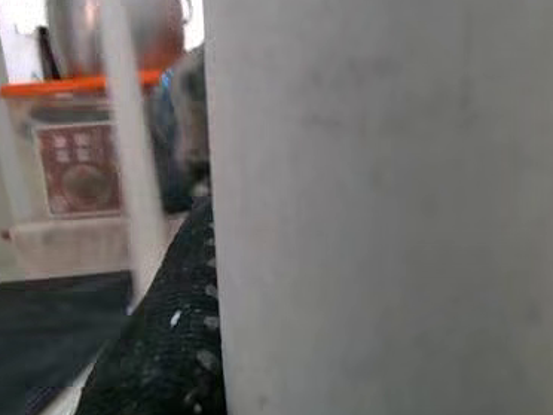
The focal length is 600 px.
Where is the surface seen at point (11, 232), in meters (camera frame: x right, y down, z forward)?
(-0.489, 0.045, 1.142)

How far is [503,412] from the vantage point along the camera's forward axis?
0.179 ft

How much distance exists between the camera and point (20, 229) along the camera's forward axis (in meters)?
1.141

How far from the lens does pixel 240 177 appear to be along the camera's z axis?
0.189ft

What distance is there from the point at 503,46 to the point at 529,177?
0.042 feet

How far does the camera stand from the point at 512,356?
5.5 centimetres

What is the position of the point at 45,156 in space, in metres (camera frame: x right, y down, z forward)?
(-0.435, -0.096, 1.152)

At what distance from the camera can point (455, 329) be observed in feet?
0.176

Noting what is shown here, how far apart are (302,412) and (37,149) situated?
1193 mm

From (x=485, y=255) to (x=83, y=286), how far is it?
0.818 m

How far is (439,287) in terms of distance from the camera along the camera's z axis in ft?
0.176

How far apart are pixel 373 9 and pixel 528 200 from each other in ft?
0.076

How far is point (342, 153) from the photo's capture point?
0.178 ft

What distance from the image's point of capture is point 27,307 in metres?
0.779

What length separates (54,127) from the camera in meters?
1.141

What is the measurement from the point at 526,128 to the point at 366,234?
18mm

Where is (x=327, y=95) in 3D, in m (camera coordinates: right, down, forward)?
(0.005, -0.010, 0.054)

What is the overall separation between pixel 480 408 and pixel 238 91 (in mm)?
37
